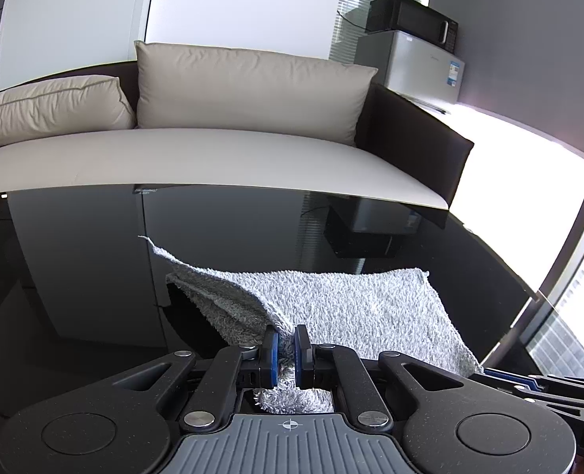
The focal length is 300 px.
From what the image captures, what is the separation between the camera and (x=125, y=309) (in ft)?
0.710

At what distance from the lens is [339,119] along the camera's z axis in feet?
3.754

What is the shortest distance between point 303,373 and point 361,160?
92.6 centimetres

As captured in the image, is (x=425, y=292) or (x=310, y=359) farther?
(x=425, y=292)

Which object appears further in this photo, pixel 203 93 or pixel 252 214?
pixel 203 93

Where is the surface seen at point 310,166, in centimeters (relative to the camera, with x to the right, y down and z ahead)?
(4.8, -18.9, 76.7)

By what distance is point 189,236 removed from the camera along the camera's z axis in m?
0.326

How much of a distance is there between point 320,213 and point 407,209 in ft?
0.621

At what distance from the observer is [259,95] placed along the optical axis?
1025 millimetres

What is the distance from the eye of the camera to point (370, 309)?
25.4cm

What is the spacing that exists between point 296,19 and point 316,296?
1433 mm

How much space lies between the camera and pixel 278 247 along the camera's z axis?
0.331 metres

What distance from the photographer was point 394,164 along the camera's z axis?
110.7 centimetres

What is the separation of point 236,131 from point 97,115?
1.822 feet

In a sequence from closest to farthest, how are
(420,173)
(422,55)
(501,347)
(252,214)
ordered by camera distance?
(501,347)
(252,214)
(420,173)
(422,55)

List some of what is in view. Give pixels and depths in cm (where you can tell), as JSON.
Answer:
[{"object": "beige sofa", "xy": [206, 156], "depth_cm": 71.9}, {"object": "black glass table", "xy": [84, 270]}, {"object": "grey terry towel", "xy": [352, 305], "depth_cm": 25.4}]

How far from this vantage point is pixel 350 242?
0.367 m

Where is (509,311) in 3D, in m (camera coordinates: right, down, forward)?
(0.277, 0.087, 0.290)
